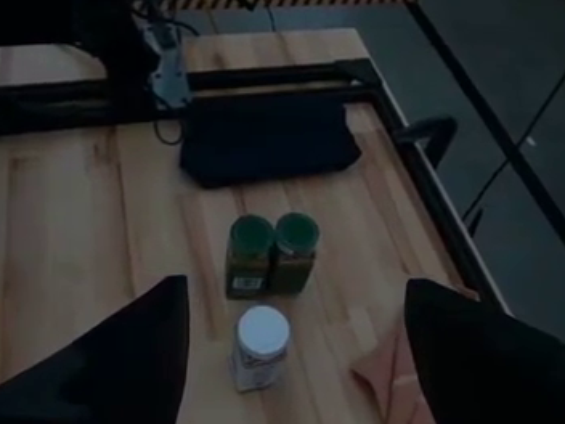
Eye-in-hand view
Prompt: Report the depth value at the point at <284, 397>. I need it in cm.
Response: 53.5 cm

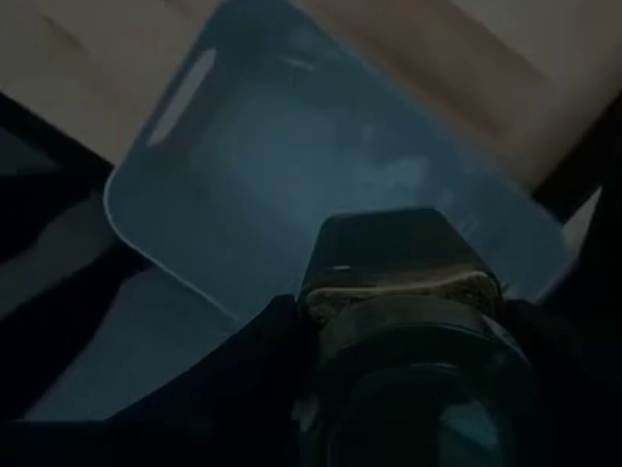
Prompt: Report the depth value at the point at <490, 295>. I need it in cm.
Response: 9.7 cm

